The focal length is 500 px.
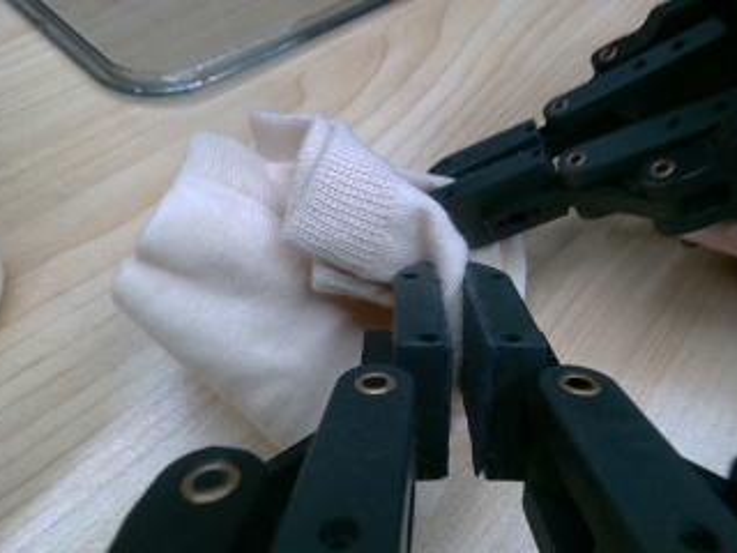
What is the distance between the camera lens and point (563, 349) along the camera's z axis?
5.92 inches

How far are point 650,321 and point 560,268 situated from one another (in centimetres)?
3.3

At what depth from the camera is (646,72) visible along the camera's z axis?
0.13 metres

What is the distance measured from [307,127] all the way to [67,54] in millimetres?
148

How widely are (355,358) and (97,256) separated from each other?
0.09m

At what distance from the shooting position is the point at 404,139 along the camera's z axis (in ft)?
0.63

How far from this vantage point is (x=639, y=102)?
13.7cm

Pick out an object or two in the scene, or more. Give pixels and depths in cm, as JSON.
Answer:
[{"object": "sock", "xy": [291, 277], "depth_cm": 10.2}]

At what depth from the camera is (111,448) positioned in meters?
0.12

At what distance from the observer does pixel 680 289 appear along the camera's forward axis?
16.7cm

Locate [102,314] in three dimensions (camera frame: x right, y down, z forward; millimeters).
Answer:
(-74, 11, 143)

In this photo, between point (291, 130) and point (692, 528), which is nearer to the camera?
point (692, 528)

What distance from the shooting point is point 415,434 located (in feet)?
0.22

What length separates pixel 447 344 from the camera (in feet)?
0.25

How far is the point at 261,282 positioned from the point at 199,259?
0.48 inches

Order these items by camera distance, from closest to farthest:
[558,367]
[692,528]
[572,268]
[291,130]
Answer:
[692,528]
[558,367]
[291,130]
[572,268]

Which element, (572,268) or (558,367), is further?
(572,268)

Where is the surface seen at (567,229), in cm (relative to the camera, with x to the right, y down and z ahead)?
(7.2, -1.7, 17.6)
